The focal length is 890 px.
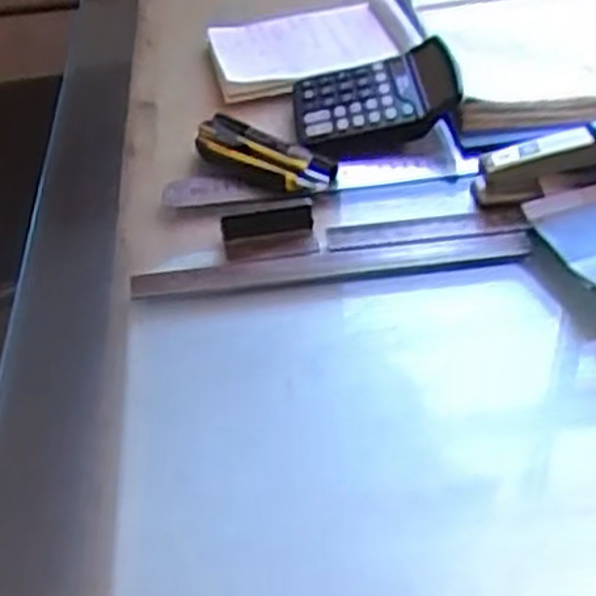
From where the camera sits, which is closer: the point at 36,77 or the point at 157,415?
the point at 157,415

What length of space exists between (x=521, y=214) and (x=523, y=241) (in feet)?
0.086

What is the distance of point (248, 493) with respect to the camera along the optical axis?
538 millimetres

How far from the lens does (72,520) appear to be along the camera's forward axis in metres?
0.528

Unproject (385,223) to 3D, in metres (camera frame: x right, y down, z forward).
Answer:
(0.070, -0.060, 0.718)

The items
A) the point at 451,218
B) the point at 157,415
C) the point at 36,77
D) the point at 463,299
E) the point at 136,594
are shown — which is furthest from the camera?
the point at 36,77

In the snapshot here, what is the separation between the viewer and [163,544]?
0.515 m

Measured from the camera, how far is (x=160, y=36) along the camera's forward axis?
3.383 ft

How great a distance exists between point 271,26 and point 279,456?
63.0cm

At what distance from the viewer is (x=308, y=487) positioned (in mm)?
538

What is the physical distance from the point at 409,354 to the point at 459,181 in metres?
0.236

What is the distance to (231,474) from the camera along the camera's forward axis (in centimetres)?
54.7

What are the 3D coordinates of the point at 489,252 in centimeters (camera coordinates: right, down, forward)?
(14.6, -3.5, 69.0)

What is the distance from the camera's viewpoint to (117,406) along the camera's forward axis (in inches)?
23.07

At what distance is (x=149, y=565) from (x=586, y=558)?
0.240 m

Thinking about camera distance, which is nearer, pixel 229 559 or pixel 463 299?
pixel 229 559

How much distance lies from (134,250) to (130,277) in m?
0.043

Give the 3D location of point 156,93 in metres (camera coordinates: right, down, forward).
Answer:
(-0.149, -0.215, 0.924)

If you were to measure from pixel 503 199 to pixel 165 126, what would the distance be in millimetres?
346

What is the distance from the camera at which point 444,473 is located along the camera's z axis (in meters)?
0.534

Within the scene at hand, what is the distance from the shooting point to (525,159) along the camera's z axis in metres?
0.728

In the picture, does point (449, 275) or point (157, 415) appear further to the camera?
point (449, 275)

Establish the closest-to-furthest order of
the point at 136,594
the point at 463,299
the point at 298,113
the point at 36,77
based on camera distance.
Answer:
the point at 136,594
the point at 463,299
the point at 298,113
the point at 36,77
